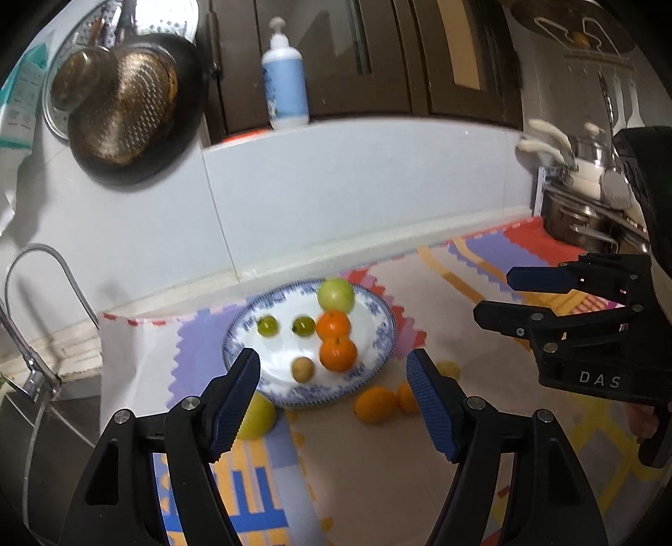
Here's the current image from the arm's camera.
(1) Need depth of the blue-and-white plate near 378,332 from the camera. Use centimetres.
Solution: Approx. 30.0 cm.
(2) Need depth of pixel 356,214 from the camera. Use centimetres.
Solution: Approx. 40.0 cm.
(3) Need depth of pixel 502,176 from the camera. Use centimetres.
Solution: Approx. 44.7 cm.
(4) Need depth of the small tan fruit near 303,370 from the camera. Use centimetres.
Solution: Approx. 25.0 cm.
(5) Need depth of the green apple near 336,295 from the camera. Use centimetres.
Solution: Approx. 32.4 cm.
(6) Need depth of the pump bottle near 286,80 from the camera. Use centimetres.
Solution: Approx. 26.7 cm.
